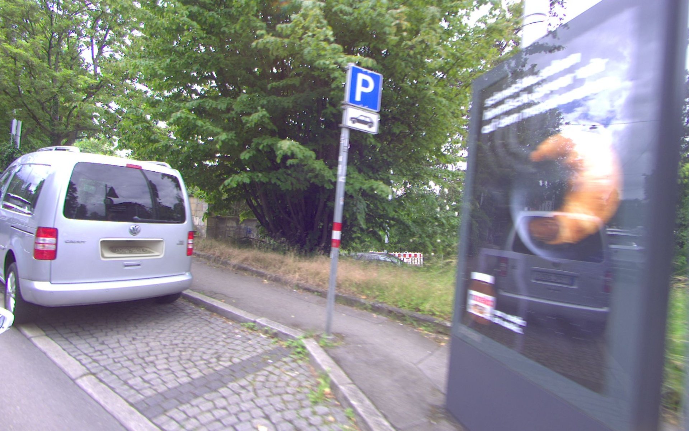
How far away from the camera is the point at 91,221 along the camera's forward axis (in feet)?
11.8

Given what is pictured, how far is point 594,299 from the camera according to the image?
5.45 feet

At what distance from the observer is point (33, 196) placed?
3.61 meters

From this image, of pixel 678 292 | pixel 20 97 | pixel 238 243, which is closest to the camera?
pixel 678 292

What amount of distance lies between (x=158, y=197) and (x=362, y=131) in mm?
3040

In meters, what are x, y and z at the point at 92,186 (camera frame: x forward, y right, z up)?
(3.62, -2.59, 0.38)

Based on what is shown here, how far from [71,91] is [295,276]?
16274 mm

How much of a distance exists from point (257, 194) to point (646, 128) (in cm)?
937

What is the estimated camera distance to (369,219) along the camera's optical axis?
9483 millimetres

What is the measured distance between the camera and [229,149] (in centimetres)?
704

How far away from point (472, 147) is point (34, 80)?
20.3 meters

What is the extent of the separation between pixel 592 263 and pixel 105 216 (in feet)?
13.8

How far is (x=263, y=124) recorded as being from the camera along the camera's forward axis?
6526 millimetres

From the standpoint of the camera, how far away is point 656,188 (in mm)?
1463

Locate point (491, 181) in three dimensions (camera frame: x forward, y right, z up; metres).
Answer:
(2.50, 1.03, 0.30)

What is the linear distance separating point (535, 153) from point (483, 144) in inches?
22.5

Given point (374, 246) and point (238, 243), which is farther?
point (238, 243)

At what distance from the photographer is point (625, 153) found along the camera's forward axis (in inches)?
63.6

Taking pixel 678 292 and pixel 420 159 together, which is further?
pixel 420 159

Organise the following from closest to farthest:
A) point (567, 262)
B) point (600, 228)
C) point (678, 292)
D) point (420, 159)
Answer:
1. point (678, 292)
2. point (600, 228)
3. point (567, 262)
4. point (420, 159)

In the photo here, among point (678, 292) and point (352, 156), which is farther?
point (352, 156)

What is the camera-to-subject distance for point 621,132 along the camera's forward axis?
1.61 m

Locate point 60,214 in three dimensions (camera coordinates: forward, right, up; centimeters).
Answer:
(347, -280, 10)
